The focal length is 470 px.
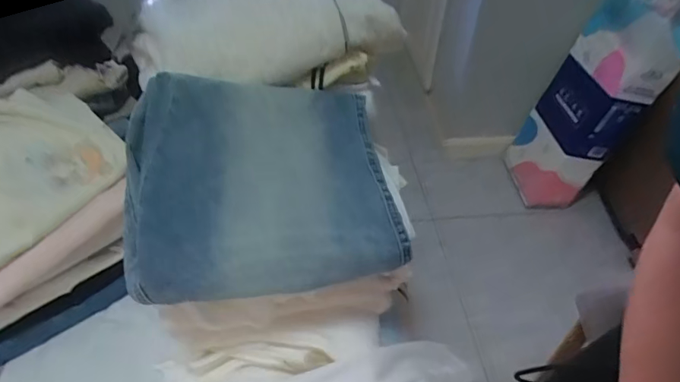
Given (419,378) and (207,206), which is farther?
(419,378)

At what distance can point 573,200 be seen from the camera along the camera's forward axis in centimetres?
134.2

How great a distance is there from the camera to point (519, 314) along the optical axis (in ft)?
3.602

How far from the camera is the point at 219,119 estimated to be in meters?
0.505

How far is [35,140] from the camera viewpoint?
0.629 meters

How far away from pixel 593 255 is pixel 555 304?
216 millimetres

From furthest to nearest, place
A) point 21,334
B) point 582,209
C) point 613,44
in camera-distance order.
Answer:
point 582,209 > point 613,44 > point 21,334

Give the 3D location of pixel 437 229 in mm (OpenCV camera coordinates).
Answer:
(262, 107, 1309)

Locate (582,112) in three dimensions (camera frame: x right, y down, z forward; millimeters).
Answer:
(585, -190, 1212)

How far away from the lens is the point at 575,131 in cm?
122.6

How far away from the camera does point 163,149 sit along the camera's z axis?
18.59 inches

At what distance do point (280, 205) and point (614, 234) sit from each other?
1131mm

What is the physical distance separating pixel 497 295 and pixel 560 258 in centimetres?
23.2

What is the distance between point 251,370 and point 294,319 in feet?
0.291

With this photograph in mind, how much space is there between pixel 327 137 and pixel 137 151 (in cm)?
20.7

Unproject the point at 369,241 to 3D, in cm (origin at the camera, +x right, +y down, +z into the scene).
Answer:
(2.8, 4.9, 46.3)

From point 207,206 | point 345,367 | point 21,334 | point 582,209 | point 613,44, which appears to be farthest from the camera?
point 582,209

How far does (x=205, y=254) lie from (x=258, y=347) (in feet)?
0.589

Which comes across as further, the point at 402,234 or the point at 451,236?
the point at 451,236

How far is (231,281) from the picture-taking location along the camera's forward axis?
435mm

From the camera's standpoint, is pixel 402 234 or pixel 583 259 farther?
pixel 583 259

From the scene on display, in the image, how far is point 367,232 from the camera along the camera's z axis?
468 millimetres

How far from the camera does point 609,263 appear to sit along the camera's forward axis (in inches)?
48.22
